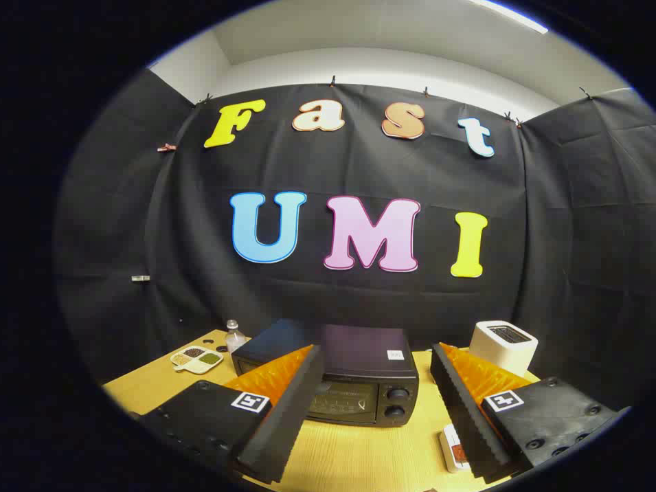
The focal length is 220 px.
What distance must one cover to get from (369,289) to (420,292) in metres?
0.201

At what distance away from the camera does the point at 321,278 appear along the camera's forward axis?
2.737 feet

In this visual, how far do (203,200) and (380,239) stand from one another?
30.94 inches

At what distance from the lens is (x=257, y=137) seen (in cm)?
87.3

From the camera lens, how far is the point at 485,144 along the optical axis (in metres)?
0.807

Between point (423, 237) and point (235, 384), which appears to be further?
point (423, 237)

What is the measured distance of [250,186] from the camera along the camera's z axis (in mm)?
864

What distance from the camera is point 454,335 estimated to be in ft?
2.538

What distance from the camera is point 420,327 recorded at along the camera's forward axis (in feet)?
2.582

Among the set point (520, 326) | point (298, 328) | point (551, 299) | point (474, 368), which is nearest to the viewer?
point (474, 368)

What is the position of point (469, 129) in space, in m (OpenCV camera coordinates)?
(0.658, -0.695, 0.816)

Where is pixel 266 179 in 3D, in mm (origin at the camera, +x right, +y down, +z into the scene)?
(-262, -306, 862)

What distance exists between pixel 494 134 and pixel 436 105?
1.170ft

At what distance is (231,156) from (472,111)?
1.248m

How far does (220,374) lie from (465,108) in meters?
1.663

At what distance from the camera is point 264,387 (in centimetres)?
8.6

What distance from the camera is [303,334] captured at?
0.449 m

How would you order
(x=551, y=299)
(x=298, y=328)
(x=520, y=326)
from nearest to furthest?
(x=298, y=328) < (x=551, y=299) < (x=520, y=326)

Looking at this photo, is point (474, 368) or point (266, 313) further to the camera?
point (266, 313)

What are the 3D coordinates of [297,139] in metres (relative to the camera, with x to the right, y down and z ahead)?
(-0.153, -0.516, 0.863)

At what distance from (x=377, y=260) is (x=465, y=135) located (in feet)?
2.725

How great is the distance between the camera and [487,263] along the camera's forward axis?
0.781 metres

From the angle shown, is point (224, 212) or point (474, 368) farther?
point (224, 212)
